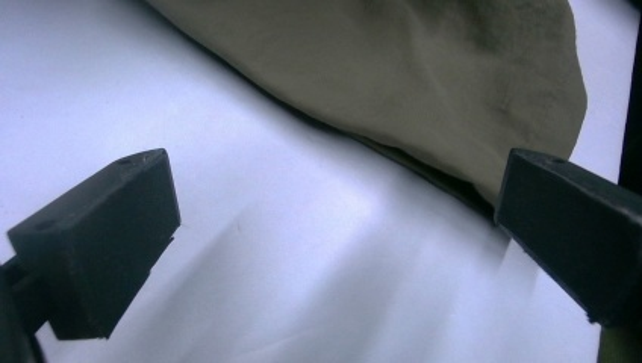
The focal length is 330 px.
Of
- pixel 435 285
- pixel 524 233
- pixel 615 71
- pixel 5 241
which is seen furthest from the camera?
pixel 615 71

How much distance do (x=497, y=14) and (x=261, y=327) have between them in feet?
0.741

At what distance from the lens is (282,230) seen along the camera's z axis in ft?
0.397

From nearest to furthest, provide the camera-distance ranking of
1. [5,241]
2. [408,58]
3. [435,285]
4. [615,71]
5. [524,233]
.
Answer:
[524,233]
[5,241]
[435,285]
[408,58]
[615,71]

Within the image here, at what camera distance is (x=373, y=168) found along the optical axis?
14.4 centimetres

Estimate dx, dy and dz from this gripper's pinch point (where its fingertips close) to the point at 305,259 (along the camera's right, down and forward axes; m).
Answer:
(-0.011, 0.032, 0.010)

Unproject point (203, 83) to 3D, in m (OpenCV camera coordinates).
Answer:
(-0.051, -0.043, 0.143)

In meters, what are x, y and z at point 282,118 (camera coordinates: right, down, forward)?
(-0.017, -0.028, 0.145)

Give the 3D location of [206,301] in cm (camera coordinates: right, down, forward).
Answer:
(-3.6, 3.8, 10.4)

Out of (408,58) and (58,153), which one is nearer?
(58,153)

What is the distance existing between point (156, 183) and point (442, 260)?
0.108 metres

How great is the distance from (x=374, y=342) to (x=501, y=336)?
0.052 metres

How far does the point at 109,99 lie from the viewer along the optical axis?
129mm

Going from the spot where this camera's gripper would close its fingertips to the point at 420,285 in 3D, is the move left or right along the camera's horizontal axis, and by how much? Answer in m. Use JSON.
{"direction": "right", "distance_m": 0.033}

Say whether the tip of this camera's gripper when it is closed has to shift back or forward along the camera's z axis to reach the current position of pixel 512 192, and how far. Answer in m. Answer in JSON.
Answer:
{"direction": "back", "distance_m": 0.029}

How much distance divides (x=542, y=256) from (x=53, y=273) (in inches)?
3.64

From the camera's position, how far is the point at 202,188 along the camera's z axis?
0.397ft

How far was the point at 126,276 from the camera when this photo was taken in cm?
6.4

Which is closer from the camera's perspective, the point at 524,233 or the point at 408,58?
the point at 524,233

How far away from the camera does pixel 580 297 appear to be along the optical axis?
0.063 meters

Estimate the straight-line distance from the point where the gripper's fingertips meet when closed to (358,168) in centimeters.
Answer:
3.6

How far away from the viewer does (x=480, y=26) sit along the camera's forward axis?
20.7 centimetres

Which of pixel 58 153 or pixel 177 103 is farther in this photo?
pixel 177 103

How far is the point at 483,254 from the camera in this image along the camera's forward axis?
138 mm

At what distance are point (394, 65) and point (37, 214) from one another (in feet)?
0.544

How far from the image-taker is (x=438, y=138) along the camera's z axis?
0.157 m

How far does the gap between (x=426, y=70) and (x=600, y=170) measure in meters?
0.113
